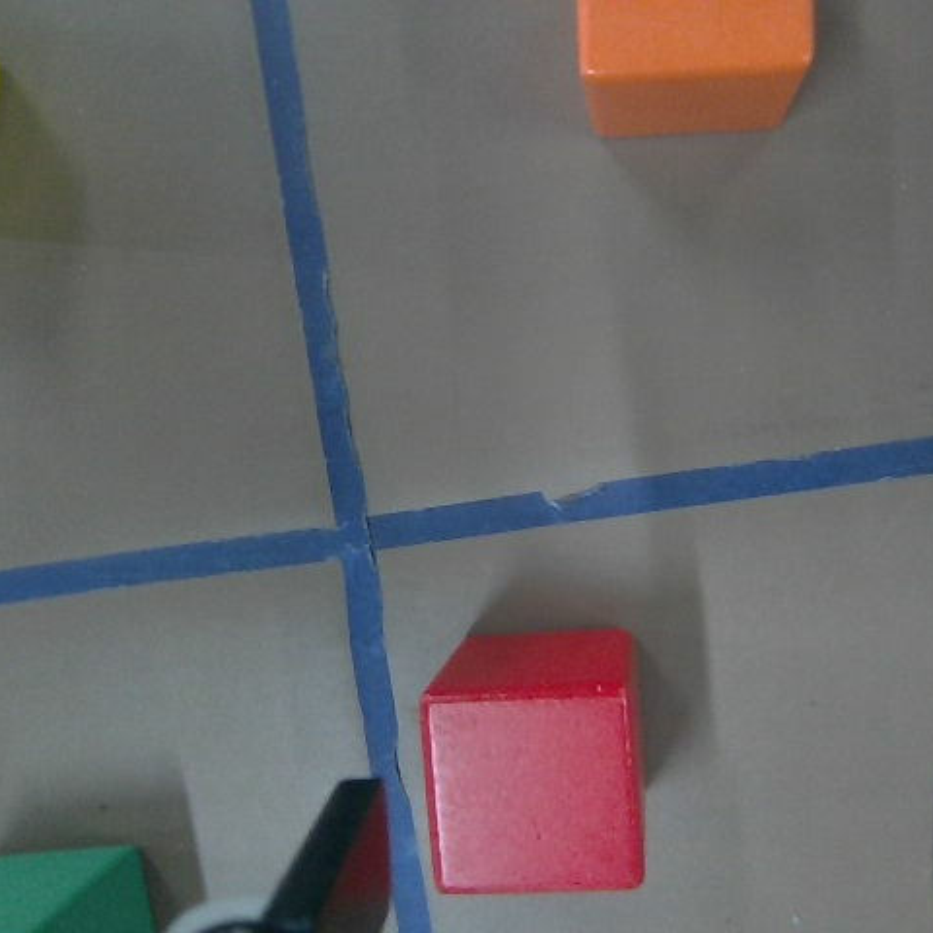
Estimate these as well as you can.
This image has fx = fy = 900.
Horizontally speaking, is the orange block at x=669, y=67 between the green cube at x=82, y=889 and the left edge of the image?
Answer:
No.
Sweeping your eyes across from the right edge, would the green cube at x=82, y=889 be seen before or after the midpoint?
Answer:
After.
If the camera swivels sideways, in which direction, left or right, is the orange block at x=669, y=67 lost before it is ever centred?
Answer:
Left.
